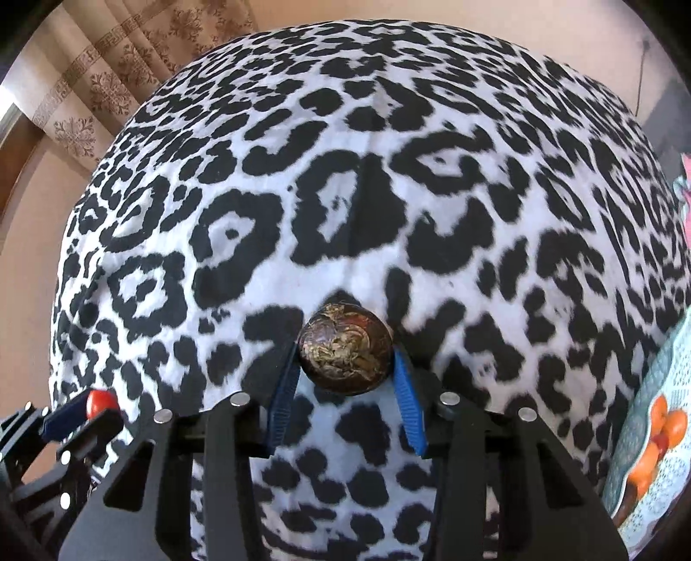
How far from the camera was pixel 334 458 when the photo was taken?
12.1 cm

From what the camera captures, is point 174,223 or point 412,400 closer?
point 412,400

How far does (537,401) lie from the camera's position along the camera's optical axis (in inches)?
4.31

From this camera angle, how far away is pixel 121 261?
0.543ft

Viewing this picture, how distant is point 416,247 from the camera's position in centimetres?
13.9

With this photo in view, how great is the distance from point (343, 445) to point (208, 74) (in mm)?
397

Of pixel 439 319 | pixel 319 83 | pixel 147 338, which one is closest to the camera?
pixel 439 319

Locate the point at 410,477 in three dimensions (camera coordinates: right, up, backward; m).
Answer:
(0.037, -0.106, -0.113)

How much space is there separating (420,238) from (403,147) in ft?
0.207

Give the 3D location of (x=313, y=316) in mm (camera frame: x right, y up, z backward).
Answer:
(-13, -15, -119)

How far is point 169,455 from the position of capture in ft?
0.156

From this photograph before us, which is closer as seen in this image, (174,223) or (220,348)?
(220,348)

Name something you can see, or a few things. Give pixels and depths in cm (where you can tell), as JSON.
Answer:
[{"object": "plate", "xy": [665, 496]}, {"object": "brown round fruit", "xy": [346, 348], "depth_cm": 10.4}]

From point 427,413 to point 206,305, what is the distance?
13.9cm

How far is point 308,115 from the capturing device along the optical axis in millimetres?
168

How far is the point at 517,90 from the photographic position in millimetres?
157

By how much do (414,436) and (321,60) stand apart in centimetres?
29.1

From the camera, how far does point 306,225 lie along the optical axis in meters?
0.151
